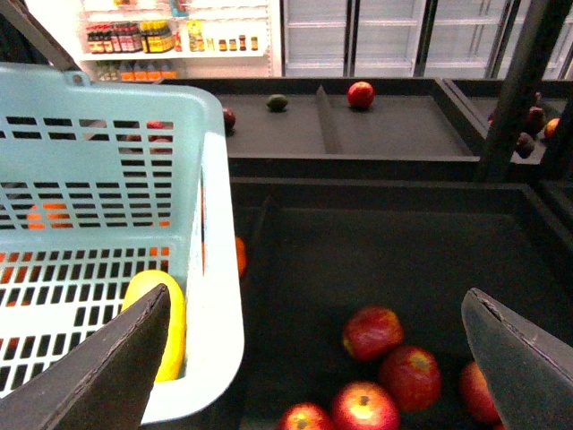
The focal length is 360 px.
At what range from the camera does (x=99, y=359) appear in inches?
2.73

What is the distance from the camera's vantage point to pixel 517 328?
0.080m

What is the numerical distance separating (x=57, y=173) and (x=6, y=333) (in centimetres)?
16.5

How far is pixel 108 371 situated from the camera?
0.070m

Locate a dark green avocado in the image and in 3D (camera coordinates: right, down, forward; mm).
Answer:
(277, 103), at (-29, -355, 1090)

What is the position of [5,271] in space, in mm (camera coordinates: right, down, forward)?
(-315, 59, 396)

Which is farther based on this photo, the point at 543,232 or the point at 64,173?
the point at 543,232

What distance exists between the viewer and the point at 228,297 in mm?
199

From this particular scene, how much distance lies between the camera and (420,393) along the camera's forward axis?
43.2 cm

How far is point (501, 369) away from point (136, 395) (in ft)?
0.282

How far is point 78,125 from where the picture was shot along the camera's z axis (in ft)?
1.075

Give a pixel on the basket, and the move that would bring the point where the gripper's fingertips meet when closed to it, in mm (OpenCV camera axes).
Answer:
(215,225), offset (-55, -19, 134)

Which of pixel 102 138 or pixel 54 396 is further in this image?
pixel 102 138

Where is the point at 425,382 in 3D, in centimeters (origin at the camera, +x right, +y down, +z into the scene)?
(17.1, 20.0, 43.6)

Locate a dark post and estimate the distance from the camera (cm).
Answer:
[516,81], 68.9 cm

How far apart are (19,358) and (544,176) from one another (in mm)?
1019

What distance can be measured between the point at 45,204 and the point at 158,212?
115mm

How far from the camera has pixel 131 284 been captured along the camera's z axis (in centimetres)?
35.2

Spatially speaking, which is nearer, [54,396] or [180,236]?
[54,396]

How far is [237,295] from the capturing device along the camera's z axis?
0.202 meters
